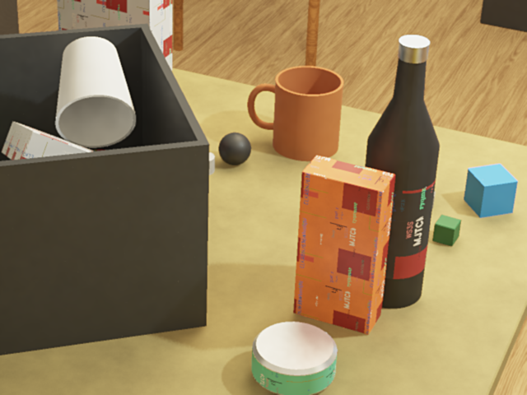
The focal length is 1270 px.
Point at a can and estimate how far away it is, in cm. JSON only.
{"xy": [294, 359], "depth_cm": 124.9}
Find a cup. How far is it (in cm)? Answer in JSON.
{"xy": [93, 78], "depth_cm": 135.1}
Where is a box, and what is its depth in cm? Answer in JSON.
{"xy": [342, 243], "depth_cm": 130.2}
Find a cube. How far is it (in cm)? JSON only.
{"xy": [490, 190], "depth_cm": 153.9}
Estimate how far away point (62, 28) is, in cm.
170.0
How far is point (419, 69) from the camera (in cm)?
126.6
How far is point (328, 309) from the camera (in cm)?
135.0
